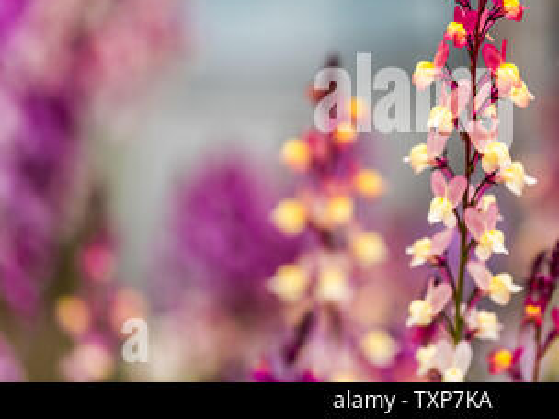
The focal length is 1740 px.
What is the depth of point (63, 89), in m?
0.691
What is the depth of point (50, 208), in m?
0.671
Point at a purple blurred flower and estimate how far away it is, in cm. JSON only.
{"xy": [227, 234], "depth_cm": 73.3}
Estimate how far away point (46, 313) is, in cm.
68.4
